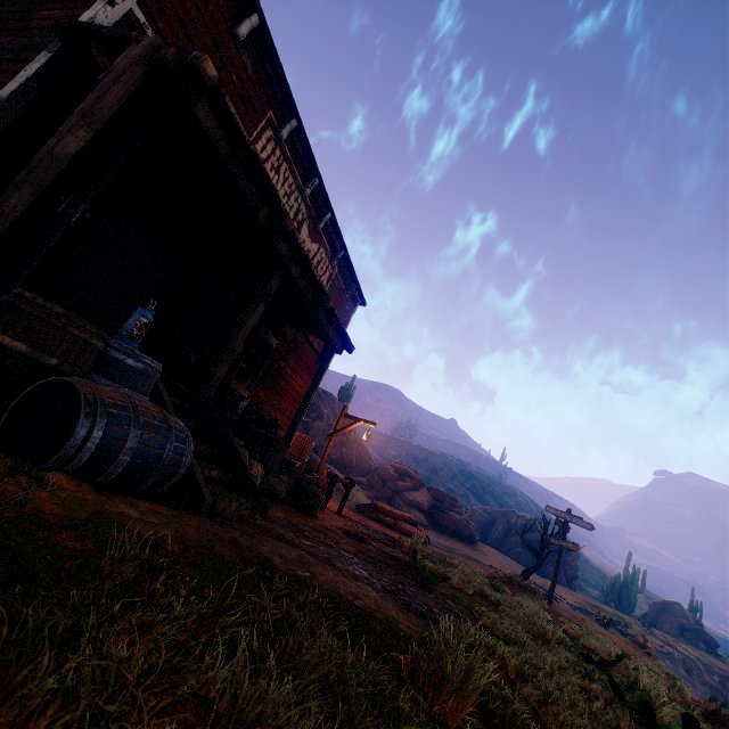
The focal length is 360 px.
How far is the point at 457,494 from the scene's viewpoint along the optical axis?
5759 cm

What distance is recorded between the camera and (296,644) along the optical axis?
144cm

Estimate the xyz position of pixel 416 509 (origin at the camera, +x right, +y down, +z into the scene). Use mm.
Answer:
(3677, 10303, 25859)

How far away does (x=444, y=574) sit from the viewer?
7.30m

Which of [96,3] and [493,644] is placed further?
[96,3]

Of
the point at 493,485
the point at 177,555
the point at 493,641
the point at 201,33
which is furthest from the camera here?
the point at 493,485

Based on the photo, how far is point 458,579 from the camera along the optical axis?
711 cm

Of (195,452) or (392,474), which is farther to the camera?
(392,474)

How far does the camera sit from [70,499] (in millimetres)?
1653

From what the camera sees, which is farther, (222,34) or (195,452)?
(222,34)

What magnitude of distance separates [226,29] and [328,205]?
13.9 feet

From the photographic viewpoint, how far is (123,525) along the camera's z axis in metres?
1.68

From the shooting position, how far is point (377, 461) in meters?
62.3

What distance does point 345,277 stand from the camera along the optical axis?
12.5 m

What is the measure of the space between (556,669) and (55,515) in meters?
5.31

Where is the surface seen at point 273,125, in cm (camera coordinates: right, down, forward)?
(-187, -493, 752)

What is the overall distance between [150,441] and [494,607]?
6.98 m

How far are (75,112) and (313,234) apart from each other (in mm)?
7100

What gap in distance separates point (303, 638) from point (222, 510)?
2.28m

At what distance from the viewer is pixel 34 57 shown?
4.22m

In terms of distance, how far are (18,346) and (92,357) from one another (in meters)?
0.44

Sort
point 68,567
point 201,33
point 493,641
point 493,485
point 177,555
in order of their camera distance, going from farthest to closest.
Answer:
point 493,485 > point 201,33 > point 493,641 > point 177,555 > point 68,567

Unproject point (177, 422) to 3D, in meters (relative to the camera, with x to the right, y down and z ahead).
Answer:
(-1.52, 0.47, 2.95)
